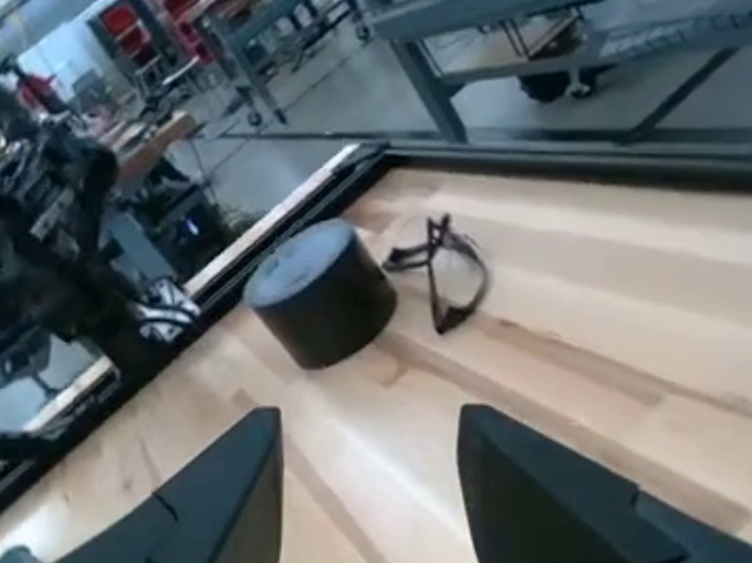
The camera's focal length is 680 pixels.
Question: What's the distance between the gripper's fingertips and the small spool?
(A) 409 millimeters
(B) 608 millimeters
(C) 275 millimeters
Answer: (A) 409 millimeters

